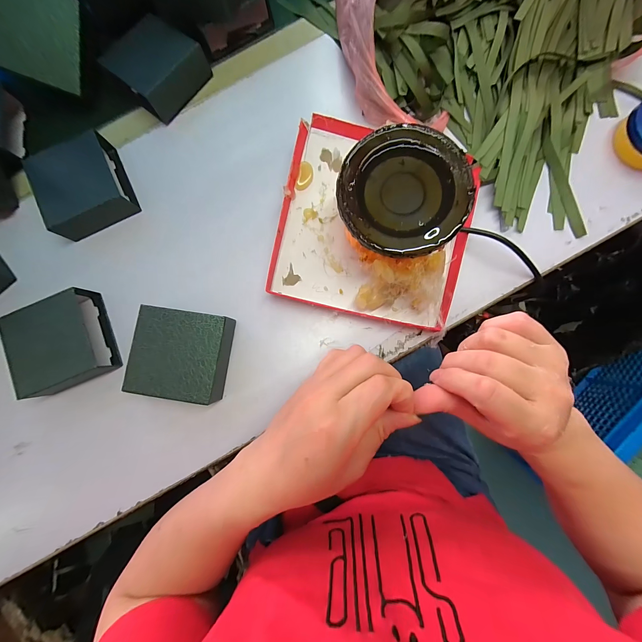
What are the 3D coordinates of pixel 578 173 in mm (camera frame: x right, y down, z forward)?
(296, -170, 318)

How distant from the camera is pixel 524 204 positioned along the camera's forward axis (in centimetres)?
31.3

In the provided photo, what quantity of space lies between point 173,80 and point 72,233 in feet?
0.710

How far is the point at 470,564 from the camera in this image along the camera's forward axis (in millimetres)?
187

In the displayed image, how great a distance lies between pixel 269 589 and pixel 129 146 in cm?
48.1

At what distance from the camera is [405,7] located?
29.5 centimetres

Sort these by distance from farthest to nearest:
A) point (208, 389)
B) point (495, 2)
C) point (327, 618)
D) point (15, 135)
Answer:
point (15, 135), point (495, 2), point (208, 389), point (327, 618)

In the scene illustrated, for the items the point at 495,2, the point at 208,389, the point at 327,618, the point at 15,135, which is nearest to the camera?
the point at 327,618

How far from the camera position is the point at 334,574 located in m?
0.195

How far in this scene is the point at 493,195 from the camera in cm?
31.3

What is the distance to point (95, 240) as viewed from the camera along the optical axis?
13.36 inches

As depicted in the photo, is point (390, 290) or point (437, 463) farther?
point (437, 463)

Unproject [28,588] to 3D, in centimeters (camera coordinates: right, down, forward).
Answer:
(-62.6, 57.2, 59.2)

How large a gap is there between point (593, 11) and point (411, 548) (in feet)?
1.939

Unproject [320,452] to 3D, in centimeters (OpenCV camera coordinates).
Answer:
(0.0, 8.0, 16.8)

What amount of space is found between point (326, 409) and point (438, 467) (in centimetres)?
28.9

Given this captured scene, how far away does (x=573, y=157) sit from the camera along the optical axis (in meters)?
0.321

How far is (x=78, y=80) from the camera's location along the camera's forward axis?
1.093ft

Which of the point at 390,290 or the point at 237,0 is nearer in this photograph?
the point at 390,290

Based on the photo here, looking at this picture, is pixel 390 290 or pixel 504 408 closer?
pixel 504 408

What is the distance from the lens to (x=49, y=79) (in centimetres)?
32.2

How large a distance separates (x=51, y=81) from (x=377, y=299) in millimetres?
455

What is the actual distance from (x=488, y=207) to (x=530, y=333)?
0.641 ft
